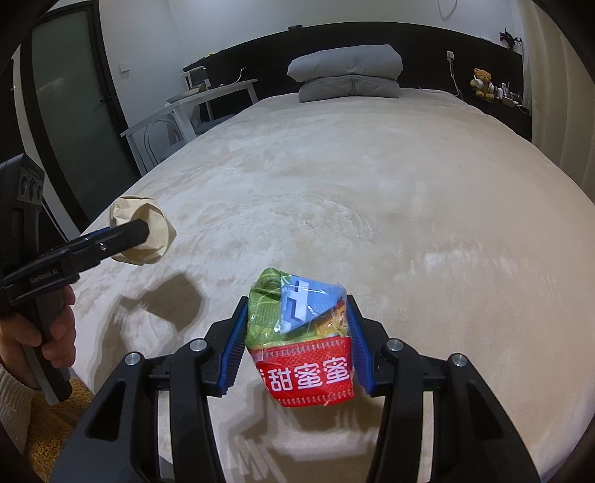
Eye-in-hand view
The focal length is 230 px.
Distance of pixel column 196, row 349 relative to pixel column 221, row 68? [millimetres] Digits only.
2212
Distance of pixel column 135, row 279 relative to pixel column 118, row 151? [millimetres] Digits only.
1490
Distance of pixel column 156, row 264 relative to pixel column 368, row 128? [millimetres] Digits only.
578
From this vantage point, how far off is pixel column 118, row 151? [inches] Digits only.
44.5
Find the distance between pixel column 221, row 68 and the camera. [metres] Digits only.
1.478
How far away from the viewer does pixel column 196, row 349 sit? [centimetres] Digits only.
7.3
